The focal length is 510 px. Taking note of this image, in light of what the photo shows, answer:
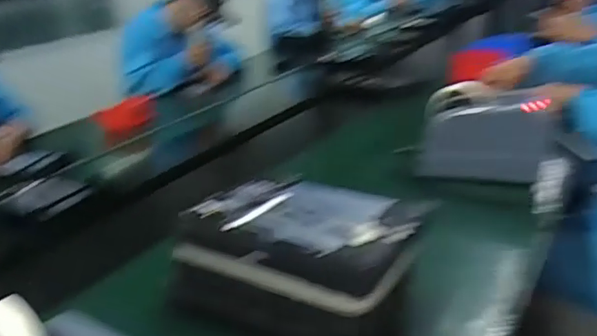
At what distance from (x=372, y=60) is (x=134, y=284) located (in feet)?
6.60

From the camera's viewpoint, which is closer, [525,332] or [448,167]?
[448,167]

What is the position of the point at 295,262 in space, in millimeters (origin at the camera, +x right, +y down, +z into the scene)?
(-4, 93, 507)

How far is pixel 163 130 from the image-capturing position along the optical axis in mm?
1647

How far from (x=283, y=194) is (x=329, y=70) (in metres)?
1.71

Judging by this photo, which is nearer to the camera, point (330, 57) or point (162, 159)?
point (162, 159)

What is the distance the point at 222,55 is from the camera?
83.25 inches

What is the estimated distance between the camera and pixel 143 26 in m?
2.10

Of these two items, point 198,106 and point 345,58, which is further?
point 345,58

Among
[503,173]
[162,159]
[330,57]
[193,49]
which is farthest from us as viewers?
[330,57]

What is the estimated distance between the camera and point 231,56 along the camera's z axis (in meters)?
2.14

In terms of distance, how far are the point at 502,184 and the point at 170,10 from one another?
1.62 metres

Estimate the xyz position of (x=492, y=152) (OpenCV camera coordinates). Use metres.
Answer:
(0.328, -0.026, 0.907)

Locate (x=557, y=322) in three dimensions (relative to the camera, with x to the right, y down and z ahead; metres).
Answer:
(0.576, 0.344, 1.204)

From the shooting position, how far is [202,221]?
58.0 cm

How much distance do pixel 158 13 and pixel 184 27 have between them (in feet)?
0.59

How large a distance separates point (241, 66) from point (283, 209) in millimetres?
1691

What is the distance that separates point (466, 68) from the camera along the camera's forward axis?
1.66 m

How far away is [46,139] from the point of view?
5.240 ft

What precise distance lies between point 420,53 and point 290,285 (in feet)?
7.44

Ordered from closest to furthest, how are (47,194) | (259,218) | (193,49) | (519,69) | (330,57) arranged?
(259,218) → (47,194) → (519,69) → (193,49) → (330,57)

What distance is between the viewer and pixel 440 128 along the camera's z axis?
927 mm

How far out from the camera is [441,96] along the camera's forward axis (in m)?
0.95
